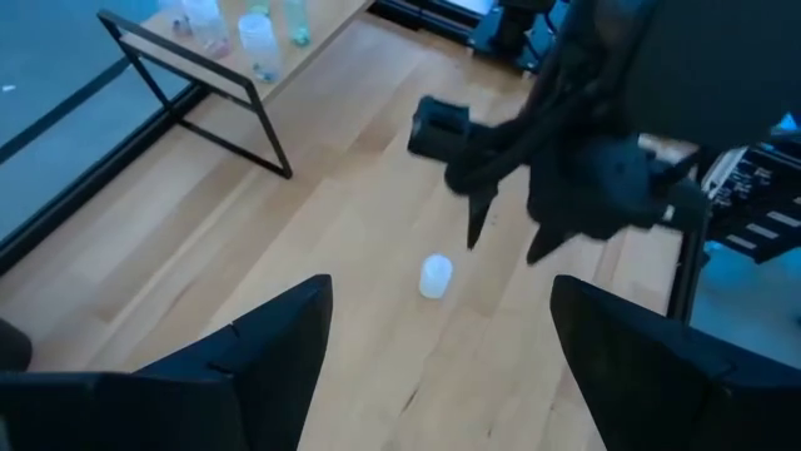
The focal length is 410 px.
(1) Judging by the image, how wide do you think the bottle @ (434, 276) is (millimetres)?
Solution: 35 millimeters
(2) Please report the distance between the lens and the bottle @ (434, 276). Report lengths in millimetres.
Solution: 447 millimeters
